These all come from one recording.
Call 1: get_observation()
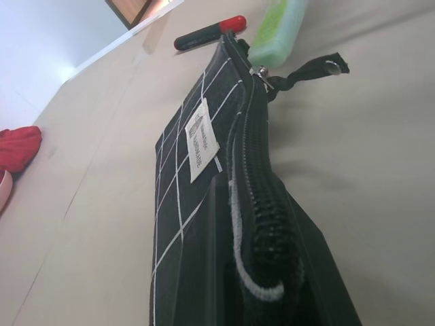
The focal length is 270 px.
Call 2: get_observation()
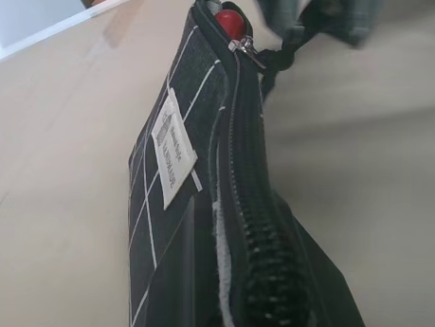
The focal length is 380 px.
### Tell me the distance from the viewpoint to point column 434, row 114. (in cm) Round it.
I'd say 18 centimeters.

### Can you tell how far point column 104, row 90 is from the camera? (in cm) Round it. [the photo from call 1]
Maybe 50 centimeters.

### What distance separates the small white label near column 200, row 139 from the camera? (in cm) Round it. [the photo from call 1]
14 centimeters, roughly.

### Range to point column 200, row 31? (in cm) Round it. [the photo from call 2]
That's 14 centimeters.

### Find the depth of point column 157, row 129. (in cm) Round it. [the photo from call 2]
It's 16 centimeters away.

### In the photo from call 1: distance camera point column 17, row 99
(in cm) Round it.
68 centimeters.

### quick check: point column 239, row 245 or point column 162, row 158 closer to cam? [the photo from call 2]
Point column 239, row 245, I think.

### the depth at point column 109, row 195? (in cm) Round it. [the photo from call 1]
The depth is 26 centimeters.

